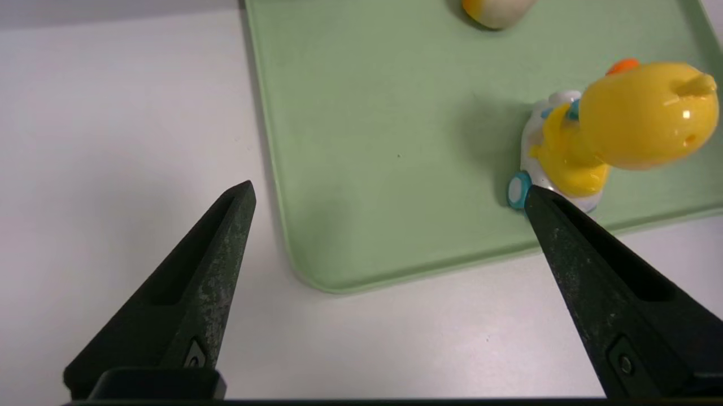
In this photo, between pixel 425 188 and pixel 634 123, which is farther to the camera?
pixel 425 188

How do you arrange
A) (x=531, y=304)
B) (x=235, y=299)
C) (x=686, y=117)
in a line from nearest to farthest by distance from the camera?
(x=686, y=117)
(x=235, y=299)
(x=531, y=304)

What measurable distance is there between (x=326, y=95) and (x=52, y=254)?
0.21 m

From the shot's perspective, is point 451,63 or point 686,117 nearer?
point 686,117

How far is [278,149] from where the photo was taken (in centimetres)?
25.5

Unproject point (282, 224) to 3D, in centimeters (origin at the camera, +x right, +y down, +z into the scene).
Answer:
(-5.3, 1.3, 24.5)

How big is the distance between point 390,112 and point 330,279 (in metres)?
0.13

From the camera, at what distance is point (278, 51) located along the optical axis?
0.892ft

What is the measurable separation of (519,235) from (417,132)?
4.13 inches

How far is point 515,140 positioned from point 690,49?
0.20m

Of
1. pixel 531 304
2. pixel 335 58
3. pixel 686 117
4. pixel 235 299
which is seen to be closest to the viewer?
pixel 686 117

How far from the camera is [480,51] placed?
0.958 ft

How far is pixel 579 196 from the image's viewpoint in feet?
0.75

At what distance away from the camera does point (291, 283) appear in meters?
0.24

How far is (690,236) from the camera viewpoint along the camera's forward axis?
0.915ft

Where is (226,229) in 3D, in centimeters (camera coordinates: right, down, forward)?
(-3.6, 0.7, 9.7)

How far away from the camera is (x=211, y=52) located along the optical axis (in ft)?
0.88

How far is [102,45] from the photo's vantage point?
259 mm

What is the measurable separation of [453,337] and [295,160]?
16.2 cm

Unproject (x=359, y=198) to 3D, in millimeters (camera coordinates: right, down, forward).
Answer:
(-1, -5, 254)

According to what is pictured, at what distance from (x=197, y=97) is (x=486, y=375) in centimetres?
27.7

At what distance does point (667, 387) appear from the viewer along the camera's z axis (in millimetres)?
65

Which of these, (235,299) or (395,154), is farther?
(395,154)
